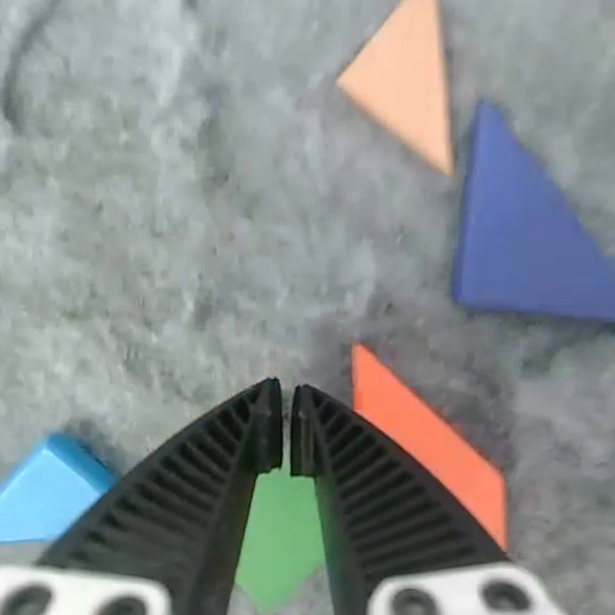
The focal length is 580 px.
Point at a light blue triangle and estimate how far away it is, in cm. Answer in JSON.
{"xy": [30, 495], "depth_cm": 13.5}
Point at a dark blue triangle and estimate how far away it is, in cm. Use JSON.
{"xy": [524, 236], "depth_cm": 13.5}
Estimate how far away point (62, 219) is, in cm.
14.1
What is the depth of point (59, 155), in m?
0.140
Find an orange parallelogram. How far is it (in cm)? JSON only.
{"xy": [428, 442], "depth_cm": 13.7}
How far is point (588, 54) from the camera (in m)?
0.141
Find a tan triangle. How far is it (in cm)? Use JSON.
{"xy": [405, 78], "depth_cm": 13.2}
